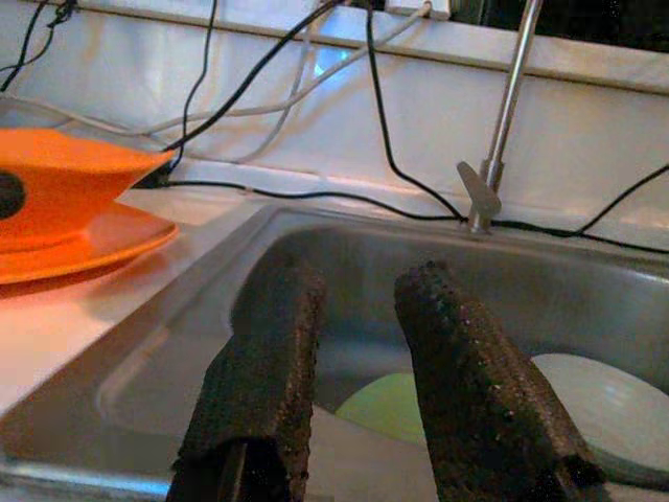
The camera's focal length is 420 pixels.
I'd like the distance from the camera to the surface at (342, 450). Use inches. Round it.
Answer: ~5 inches
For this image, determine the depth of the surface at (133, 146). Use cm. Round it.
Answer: ~56 centimetres
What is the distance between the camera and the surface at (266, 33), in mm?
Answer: ~517 millimetres
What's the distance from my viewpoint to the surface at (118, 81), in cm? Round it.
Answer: ~55 centimetres
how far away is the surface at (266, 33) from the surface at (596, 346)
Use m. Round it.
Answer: ~0.56 metres
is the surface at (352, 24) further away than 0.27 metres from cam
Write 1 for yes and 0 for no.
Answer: 1
